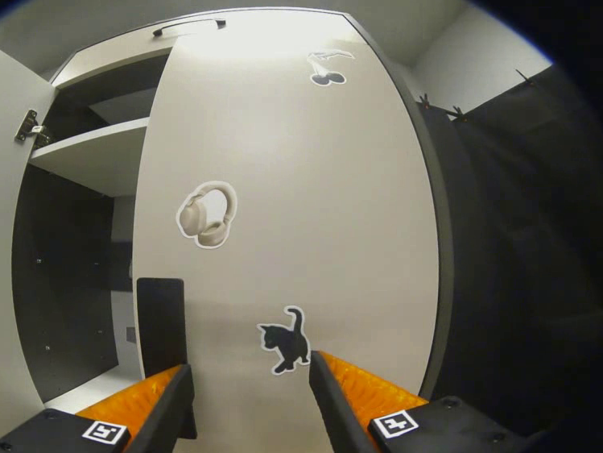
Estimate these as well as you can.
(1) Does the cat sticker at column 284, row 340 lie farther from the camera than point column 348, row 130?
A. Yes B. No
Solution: B.
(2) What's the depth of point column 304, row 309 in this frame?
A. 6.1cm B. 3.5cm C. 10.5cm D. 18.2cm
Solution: D.
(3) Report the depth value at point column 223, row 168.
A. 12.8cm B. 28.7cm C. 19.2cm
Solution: C.
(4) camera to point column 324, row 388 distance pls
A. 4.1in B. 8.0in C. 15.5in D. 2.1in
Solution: A.
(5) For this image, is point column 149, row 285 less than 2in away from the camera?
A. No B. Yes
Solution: A.
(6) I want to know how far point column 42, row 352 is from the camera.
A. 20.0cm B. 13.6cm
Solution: A.
